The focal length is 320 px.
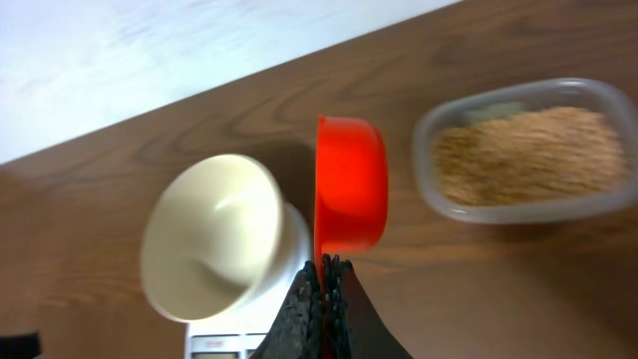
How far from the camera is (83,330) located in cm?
46.4

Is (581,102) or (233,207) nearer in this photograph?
(581,102)

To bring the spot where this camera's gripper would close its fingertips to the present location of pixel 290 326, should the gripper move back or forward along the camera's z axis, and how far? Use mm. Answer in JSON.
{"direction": "back", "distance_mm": 26}

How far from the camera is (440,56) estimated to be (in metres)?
0.420

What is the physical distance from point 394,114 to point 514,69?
0.474 ft

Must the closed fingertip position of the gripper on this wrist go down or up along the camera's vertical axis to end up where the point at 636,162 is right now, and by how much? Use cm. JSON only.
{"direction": "up", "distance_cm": 4.6}

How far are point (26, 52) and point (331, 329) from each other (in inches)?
26.26

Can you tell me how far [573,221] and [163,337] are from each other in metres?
0.470

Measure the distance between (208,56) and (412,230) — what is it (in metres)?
0.406

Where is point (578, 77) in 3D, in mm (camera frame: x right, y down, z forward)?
(280, -107, 341)

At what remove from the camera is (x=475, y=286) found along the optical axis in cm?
29.9

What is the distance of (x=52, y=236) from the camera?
1.930ft

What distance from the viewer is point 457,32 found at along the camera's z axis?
426 mm

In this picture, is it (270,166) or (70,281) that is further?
(70,281)

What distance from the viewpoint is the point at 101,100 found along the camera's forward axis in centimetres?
59.3

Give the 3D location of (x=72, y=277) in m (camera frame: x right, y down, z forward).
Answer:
(-0.396, 0.163, 0.520)

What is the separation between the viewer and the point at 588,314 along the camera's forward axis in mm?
260

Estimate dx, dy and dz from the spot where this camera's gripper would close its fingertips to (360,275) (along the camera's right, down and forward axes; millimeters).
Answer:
(47, 69, 249)

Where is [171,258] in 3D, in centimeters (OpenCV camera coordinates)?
(-16.1, 9.1, 36.1)

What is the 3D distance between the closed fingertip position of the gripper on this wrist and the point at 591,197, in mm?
243

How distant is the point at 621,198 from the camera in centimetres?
22.8

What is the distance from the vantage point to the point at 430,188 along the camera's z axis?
0.281 m

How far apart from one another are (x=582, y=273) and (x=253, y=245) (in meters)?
0.310

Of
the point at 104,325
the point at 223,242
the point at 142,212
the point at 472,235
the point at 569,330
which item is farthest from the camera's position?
the point at 142,212

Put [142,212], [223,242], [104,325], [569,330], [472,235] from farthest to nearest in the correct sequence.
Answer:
[142,212] > [104,325] > [223,242] > [472,235] > [569,330]

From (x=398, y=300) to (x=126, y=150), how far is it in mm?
554

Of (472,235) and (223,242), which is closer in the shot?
(472,235)
